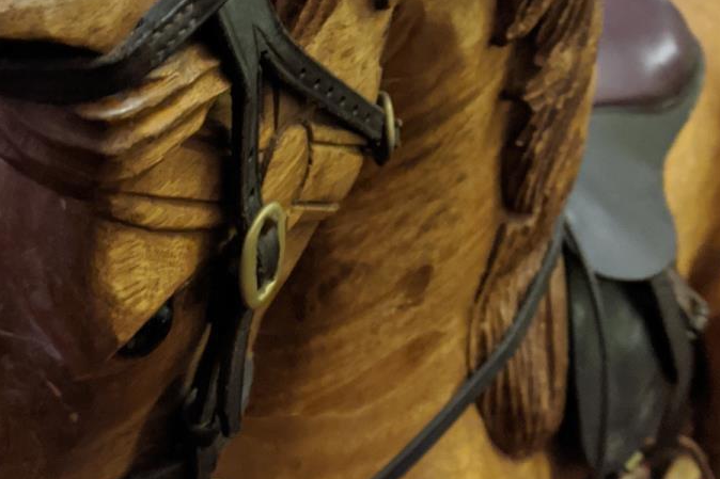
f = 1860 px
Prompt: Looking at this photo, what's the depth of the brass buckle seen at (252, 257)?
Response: Roughly 58.7 cm.

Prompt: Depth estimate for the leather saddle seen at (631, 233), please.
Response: Roughly 103.0 cm.

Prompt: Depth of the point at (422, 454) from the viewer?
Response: Roughly 83.6 cm.

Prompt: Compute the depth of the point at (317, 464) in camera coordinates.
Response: Roughly 80.5 cm.

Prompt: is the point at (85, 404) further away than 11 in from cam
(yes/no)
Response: Yes.

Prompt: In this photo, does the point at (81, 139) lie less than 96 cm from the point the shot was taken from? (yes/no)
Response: Yes.

